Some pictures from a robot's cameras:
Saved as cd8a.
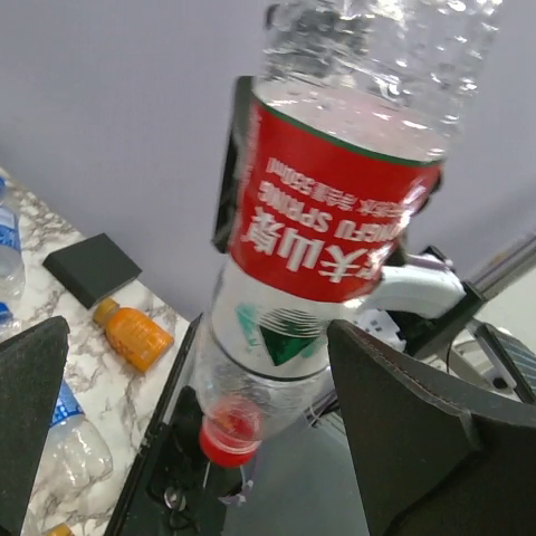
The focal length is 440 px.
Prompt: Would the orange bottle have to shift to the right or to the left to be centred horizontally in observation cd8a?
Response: Right.

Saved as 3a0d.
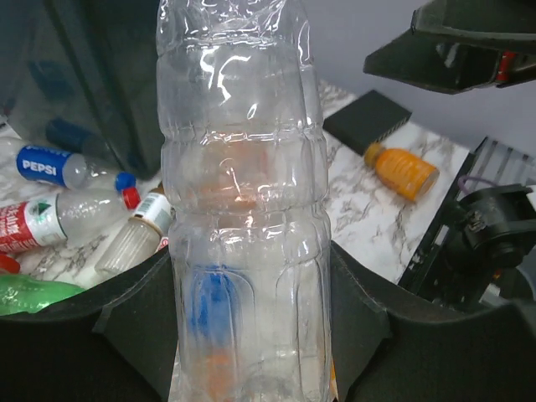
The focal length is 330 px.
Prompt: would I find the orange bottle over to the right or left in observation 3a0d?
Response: Right.

